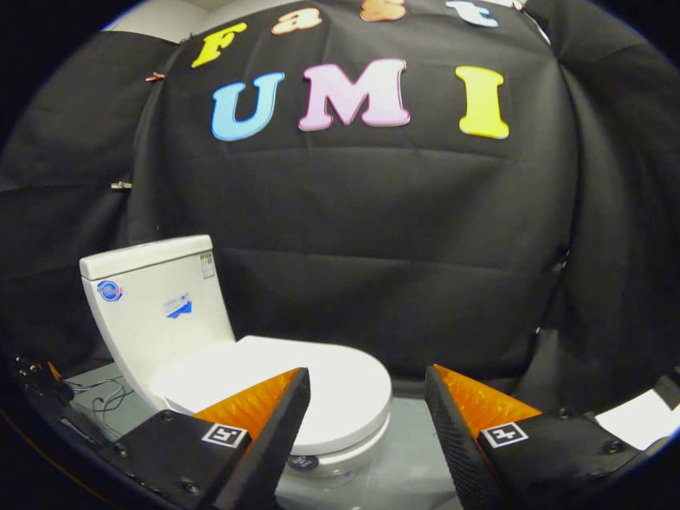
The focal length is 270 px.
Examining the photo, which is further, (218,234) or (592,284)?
(218,234)

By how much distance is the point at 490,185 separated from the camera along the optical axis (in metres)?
0.626

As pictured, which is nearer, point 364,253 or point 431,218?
point 431,218

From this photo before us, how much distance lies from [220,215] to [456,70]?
990 millimetres

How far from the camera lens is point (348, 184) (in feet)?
2.452

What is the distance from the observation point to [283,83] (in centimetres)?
76.8

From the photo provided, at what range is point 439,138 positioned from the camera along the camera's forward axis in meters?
0.646

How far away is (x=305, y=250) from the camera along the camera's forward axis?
82.1cm

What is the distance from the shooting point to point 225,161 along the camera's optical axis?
87.2 cm

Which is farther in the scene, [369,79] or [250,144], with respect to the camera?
[250,144]

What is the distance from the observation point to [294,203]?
2.652ft

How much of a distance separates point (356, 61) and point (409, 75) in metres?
0.203

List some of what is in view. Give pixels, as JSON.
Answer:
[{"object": "floor", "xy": [406, 458]}]

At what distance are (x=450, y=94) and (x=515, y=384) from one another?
1.102 metres

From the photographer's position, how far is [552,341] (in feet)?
1.849

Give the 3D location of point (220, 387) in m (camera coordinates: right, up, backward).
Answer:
(-0.219, -0.263, -0.380)

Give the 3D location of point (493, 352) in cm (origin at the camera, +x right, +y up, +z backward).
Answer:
(48.5, -36.6, -70.1)

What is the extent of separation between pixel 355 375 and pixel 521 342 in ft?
2.059
